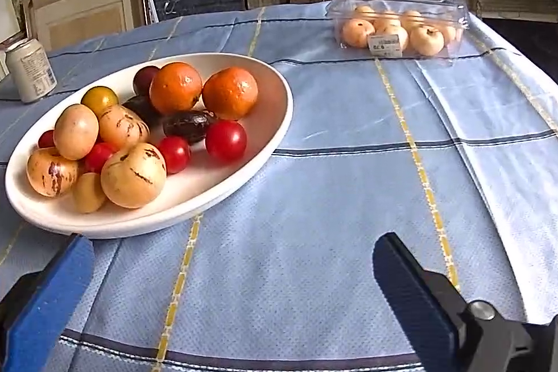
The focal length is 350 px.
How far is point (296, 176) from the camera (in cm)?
25.0
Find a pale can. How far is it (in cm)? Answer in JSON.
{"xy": [27, 60], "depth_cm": 43.6}
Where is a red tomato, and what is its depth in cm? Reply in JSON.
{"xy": [226, 137], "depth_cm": 24.8}
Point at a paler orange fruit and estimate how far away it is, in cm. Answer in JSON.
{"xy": [230, 93], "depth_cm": 28.4}
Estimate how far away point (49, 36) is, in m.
1.38
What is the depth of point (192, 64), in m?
0.38
